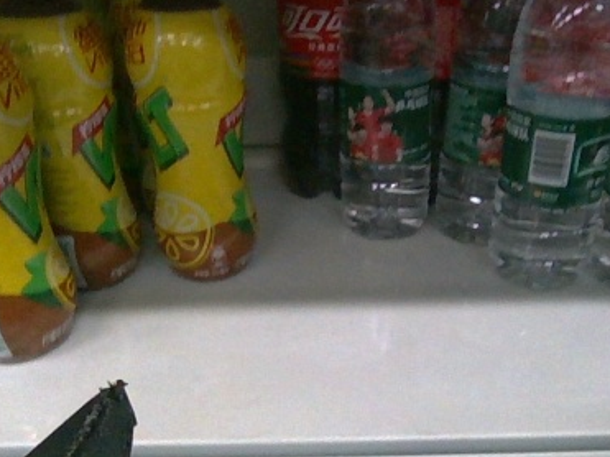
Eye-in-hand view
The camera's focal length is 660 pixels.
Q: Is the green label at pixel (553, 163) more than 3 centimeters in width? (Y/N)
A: Y
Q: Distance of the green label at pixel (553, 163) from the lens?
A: around 37.6 centimeters
